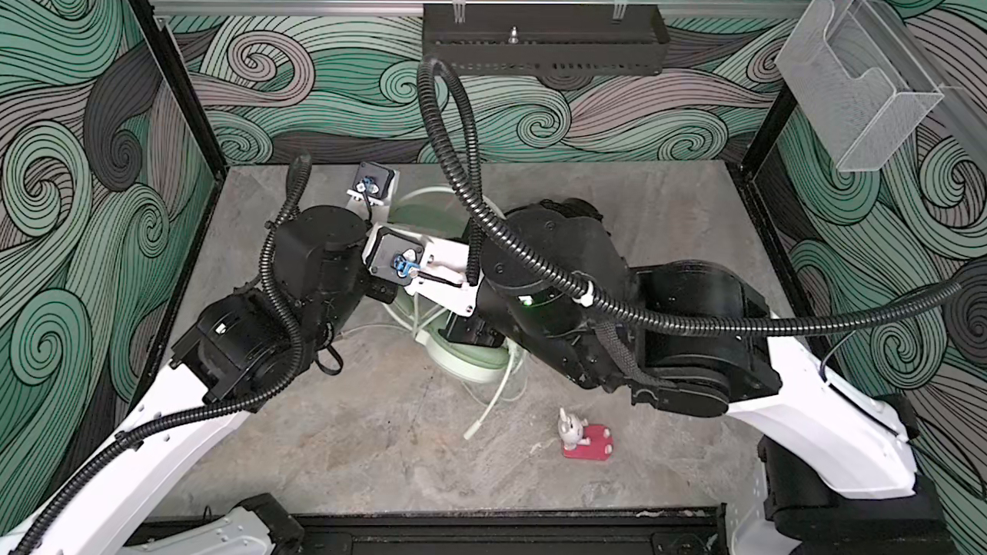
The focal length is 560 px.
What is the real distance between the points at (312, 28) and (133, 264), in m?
0.53
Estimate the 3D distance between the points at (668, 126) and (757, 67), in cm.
20.4
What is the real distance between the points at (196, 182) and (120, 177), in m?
0.26
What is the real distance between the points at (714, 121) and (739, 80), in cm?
11.1
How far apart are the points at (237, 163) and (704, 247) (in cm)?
103.3
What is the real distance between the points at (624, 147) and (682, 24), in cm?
30.1
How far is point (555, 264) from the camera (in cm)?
29.5
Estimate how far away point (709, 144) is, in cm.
125.9
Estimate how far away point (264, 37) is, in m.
1.04
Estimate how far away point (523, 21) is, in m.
0.99
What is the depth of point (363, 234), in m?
0.47
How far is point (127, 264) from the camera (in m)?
0.95
